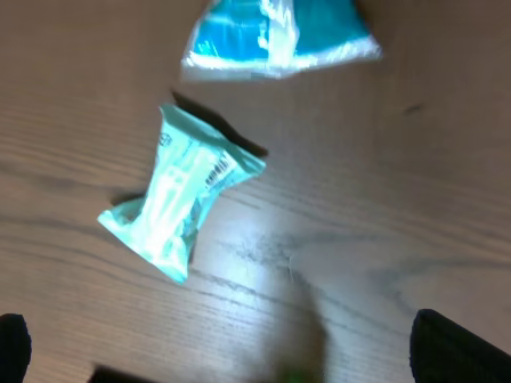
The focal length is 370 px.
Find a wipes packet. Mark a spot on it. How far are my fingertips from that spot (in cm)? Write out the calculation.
Where the fingertips would meet: at (199, 336), depth ≈ 9.5 cm
Wipes packet: at (204, 164), depth ≈ 26.5 cm
Ahead = object depth - fingertip depth = 26.5 - 9.5 = 17.0 cm
Right of the fingertips ≈ 0.2 cm
Down from the fingertips ≈ -6.3 cm
Distance = √(ahead² + right² + down²) = √(17.0² + 0.2² + (-6.3)²) = 18.1 cm
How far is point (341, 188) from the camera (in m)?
0.281
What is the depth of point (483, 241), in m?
0.270
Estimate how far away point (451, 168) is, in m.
0.261
